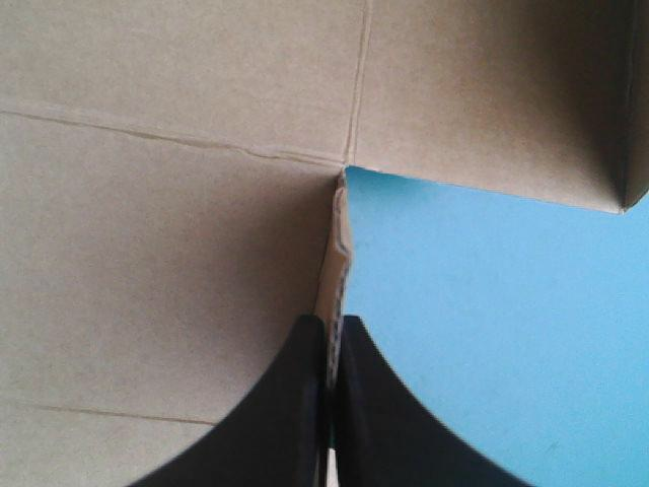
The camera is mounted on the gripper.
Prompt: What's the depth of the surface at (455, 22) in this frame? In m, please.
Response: 0.221 metres.

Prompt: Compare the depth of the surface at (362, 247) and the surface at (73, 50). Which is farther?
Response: The surface at (362, 247).

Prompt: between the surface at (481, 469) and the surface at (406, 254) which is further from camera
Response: The surface at (406, 254).

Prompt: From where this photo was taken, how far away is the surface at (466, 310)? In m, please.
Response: 0.257 metres.

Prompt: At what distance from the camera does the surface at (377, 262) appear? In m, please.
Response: 0.241 metres.

